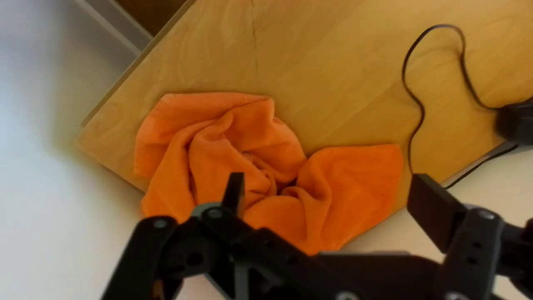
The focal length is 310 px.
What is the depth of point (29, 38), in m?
0.644
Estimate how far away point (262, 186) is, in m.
0.425
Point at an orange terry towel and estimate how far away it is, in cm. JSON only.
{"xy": [211, 134], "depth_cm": 41.2}
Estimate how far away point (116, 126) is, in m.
0.453
